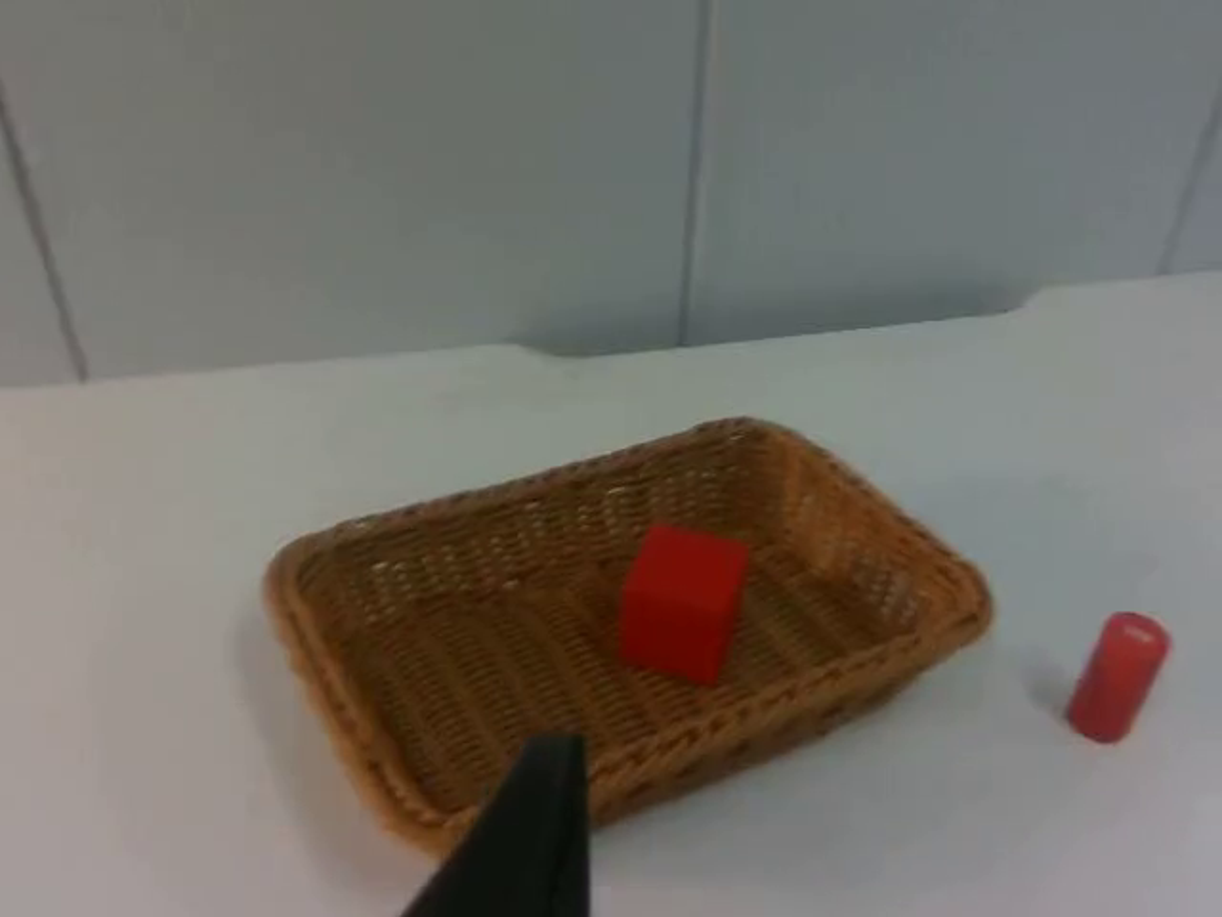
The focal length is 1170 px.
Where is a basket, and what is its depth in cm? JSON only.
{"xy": [514, 501], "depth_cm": 58.5}
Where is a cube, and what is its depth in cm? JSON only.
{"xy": [684, 604], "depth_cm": 52.1}
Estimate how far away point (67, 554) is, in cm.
61.5
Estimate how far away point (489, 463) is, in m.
0.71
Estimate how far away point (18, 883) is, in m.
0.46
